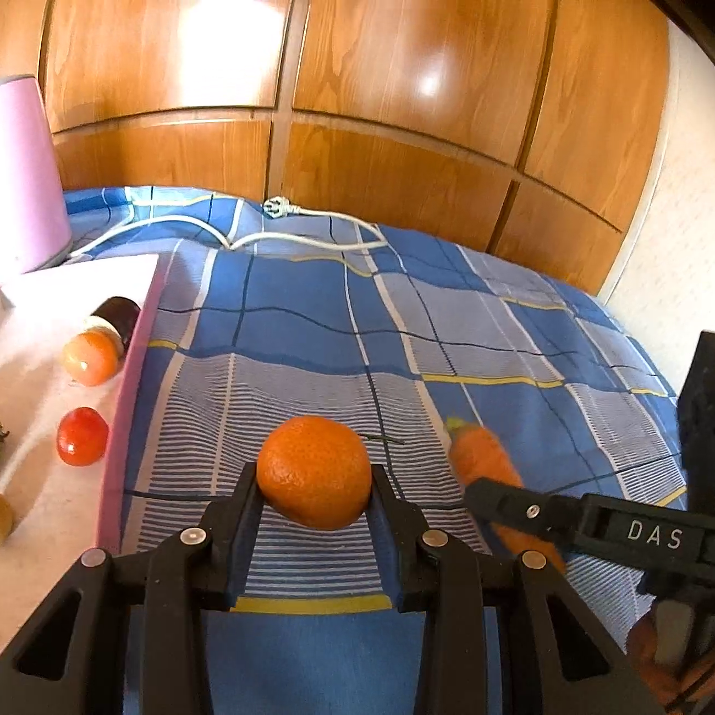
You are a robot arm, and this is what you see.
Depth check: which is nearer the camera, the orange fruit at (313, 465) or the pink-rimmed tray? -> orange fruit
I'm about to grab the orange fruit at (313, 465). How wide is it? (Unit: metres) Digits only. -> 0.036
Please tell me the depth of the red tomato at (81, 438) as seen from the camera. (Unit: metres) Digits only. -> 0.132
